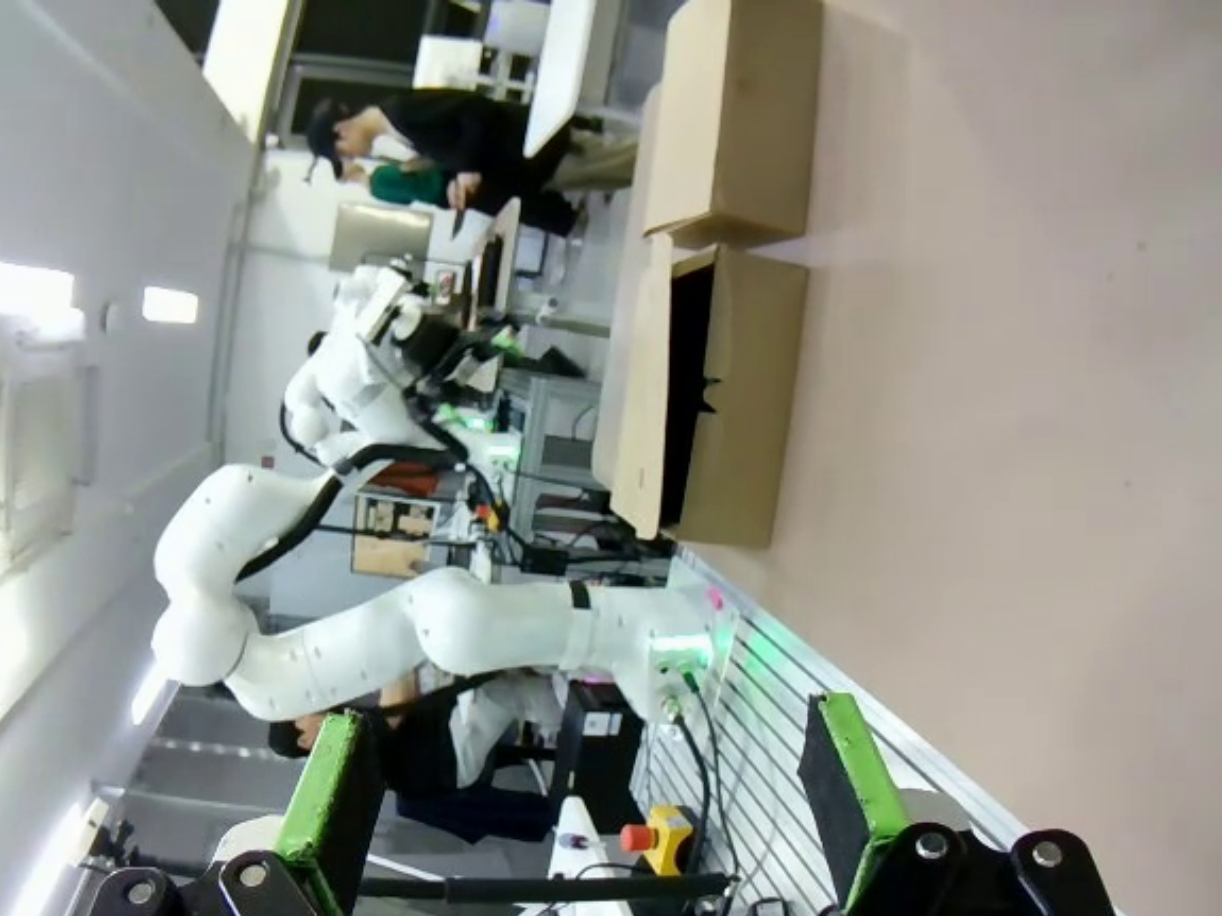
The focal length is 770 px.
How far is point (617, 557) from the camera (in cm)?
287.0
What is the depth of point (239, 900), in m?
0.088
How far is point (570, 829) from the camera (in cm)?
116.6
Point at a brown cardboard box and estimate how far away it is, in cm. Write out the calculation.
Position in the image: (734, 298)
Edges: (689, 538), (727, 249)
Span in the image = sqrt((727 - 689)**2 + (538 - 249)**2) = 291 px
True span ~ 24.5 cm
Distance from the camera = focal length * true span / span in the image = 770 * 24.5 / 291 = 64.8 cm
